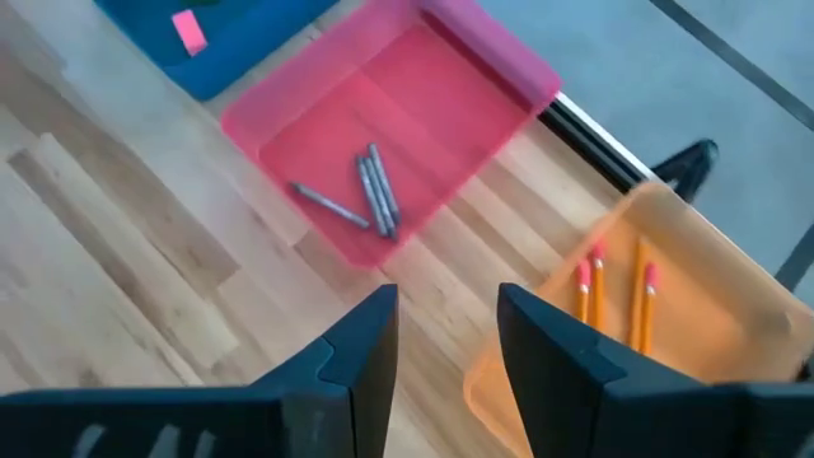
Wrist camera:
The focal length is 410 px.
Which is nearer the left edge of the frame, the long orange wooden pencil at pixel (x=651, y=274) or the grey crayon at pixel (x=300, y=188)?
The grey crayon
If the camera image is displayed rotated a half-turn, which side, right or left, would the long orange wooden pencil at pixel (x=651, y=274) be on relative to the grey crayon at pixel (x=300, y=188)?
Left
